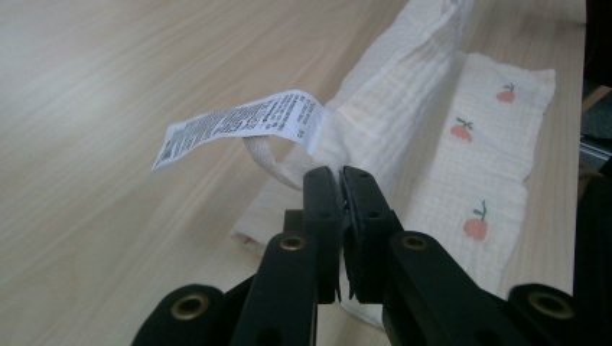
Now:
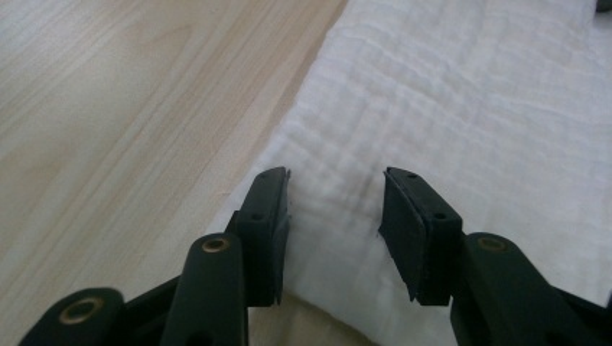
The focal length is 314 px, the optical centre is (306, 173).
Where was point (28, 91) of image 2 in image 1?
[141, 151]
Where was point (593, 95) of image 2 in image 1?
[485, 167]
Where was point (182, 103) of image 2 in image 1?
[234, 162]
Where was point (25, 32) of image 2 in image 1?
[139, 117]
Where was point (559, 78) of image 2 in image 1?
[464, 156]
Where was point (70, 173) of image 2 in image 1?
[166, 200]
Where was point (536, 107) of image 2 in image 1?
[449, 172]
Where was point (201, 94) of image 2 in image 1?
[245, 157]
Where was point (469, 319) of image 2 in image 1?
on the gripper
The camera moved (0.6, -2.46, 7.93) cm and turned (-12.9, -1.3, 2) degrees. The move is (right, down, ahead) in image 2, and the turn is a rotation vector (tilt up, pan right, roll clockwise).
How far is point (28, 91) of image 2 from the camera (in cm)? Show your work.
Match in image 1: (141, 151)
Lens distortion: small
Without the rotation = (141, 151) rotated by (12.9, 1.3, -2) degrees = (142, 84)
Shift in x = 142 − 28 = 114 px
Pixels from centre = 142 − 306 = -164 px
Depth = (focal length × move right − pixels from centre × move ahead) ÷ shift = (314 × 0.6 − (-164) × 7.93) ÷ 114 = (188.4 − (-1300.52)) ÷ 114 = 1488.92 ÷ 114 = 13.1 cm
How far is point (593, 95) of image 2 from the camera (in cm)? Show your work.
Match in image 1: (485, 167)
Lens distortion: small
Without the rotation = (485, 167) rotated by (12.9, 1.3, -2) degrees = (499, 87)
Shift in x = 499 − 593 = -94 px
Pixels from centre = 499 − 306 = 193 px
Depth = (focal length × move right − pixels from centre × move ahead) ÷ shift = (314 × 0.6 − 193 × 7.93) ÷ (-94) = (188.4 − 1530.49) ÷ (-94) = -1342.09 ÷ (-94) = 14.3 cm
